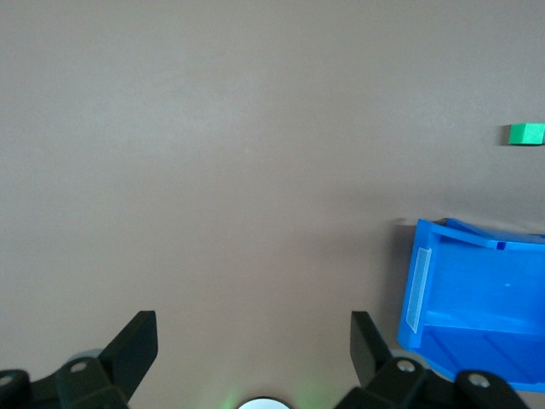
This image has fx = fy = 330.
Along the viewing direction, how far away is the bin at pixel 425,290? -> 57.1 cm
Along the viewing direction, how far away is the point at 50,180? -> 62.4 cm
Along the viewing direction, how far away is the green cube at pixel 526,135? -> 54.6 cm
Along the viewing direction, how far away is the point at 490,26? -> 55.5 cm
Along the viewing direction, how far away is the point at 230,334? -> 67.4 cm
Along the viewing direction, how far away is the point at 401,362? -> 10.6 cm
